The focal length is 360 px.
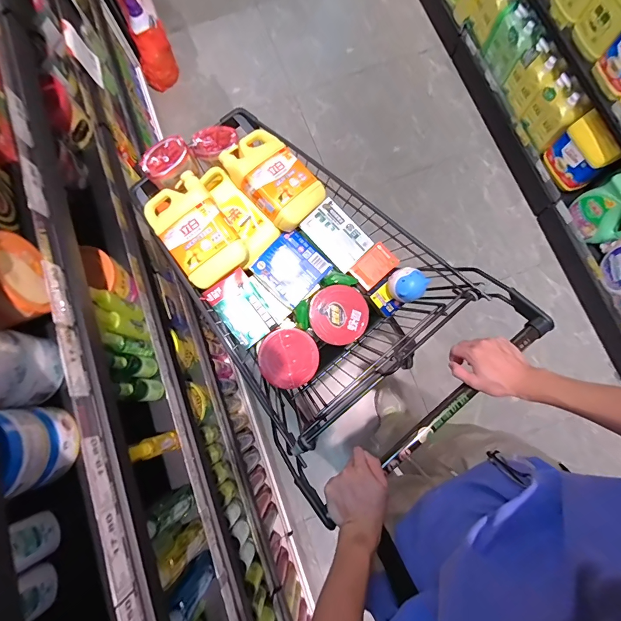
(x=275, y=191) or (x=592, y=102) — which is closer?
(x=275, y=191)

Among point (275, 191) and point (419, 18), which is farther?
point (419, 18)

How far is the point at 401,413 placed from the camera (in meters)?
1.40

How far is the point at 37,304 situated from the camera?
0.45 metres

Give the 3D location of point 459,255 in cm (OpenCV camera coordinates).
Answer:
(67.4, -24.9, 164.5)

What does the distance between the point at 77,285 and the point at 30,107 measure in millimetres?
325

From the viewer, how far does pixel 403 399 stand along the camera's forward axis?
4.797ft

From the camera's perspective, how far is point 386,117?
5.900 ft

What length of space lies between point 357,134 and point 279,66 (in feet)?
1.73

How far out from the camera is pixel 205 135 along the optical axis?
2.739 ft

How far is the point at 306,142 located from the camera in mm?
1777

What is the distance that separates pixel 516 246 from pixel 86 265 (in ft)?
5.40

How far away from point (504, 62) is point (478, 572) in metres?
1.83

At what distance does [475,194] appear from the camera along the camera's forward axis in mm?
1591

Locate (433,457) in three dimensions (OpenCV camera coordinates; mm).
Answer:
(237, 283, 700)

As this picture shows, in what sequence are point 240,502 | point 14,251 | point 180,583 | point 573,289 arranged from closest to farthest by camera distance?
point 14,251, point 180,583, point 240,502, point 573,289

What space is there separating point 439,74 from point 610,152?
869 mm

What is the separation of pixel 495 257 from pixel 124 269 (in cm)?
153.8

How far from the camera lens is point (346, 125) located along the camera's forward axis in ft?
5.78

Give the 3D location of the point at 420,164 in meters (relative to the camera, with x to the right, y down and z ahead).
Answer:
(0.520, -0.691, 1.721)

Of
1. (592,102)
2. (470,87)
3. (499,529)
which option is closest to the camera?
(499,529)

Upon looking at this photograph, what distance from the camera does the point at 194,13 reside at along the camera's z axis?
1891 mm

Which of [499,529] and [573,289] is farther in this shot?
[573,289]
